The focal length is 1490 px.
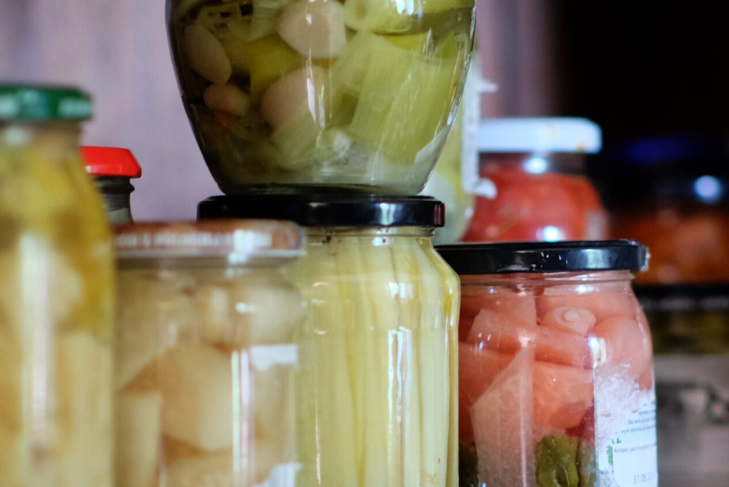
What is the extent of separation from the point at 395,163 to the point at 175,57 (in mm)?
124

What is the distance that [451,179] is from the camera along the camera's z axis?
88 centimetres

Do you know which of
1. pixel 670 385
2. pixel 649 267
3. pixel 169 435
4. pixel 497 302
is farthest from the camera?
pixel 649 267

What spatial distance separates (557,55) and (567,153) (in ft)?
1.52

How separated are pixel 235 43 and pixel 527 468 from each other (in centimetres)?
26

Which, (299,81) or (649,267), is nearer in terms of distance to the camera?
(299,81)

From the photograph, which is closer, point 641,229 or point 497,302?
point 497,302

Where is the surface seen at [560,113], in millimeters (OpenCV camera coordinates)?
(189, -126, 1436)

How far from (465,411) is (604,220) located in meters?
0.27

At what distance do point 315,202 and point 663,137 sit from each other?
670 millimetres

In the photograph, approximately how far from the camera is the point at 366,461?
0.71 meters

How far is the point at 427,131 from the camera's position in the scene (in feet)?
2.48

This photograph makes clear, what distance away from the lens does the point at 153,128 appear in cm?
121

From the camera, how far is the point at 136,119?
3.96 feet

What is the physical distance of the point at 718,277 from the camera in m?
1.11

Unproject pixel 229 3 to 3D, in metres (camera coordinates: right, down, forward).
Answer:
(-0.06, -0.12, 0.73)

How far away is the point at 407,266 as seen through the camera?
72 cm

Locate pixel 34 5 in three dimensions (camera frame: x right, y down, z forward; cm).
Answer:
(-25, -18, 116)

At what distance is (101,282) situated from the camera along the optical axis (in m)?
0.62

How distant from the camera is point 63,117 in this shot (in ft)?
2.03

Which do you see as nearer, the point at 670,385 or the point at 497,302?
the point at 497,302

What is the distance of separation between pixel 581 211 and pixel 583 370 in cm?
23

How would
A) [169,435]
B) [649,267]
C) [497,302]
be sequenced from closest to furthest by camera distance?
[169,435]
[497,302]
[649,267]
